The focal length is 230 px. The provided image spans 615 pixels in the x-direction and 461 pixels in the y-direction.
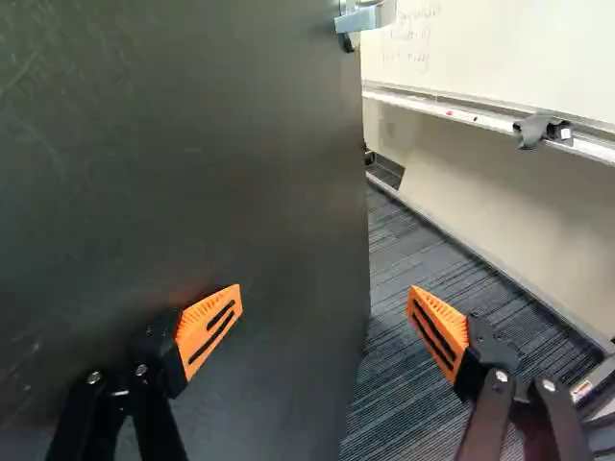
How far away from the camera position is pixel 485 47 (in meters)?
0.682

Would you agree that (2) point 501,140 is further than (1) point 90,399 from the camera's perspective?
Yes

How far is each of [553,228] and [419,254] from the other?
53.8 centimetres

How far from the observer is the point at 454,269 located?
1.124 meters

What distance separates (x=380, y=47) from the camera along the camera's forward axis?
1.096 meters

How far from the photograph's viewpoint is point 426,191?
53.28 inches

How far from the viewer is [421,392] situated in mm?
795

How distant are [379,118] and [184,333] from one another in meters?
2.009

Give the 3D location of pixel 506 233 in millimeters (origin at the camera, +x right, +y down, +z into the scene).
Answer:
(821, -28, 968)

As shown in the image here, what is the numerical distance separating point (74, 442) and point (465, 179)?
1.332 meters

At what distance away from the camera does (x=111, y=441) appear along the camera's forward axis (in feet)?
0.311

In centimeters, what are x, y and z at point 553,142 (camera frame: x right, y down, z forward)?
(62.9, -25.9, 58.6)

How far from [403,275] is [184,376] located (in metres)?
1.165

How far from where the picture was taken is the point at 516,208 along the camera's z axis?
0.897 meters

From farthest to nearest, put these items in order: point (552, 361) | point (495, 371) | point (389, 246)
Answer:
point (389, 246)
point (552, 361)
point (495, 371)

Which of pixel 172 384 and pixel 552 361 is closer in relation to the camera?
pixel 172 384

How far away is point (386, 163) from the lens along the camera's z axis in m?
1.899
